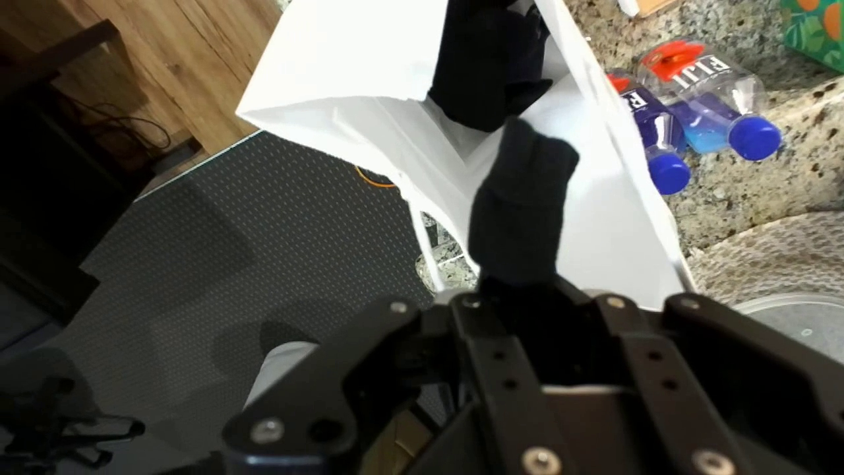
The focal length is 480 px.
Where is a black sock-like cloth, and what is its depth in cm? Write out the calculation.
Location: (521, 204)
Endpoints: (475, 194), (563, 211)
Span in pixels = sqrt((563 - 475)^2 + (211 - 194)^2) = 90 px
True span: about 2.5 cm
Depth = focal length * true span / span in pixels = 480 * 2.5 / 90 = 13.3 cm
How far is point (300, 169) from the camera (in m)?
1.512
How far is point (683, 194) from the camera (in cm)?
46.9
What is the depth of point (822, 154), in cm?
44.6
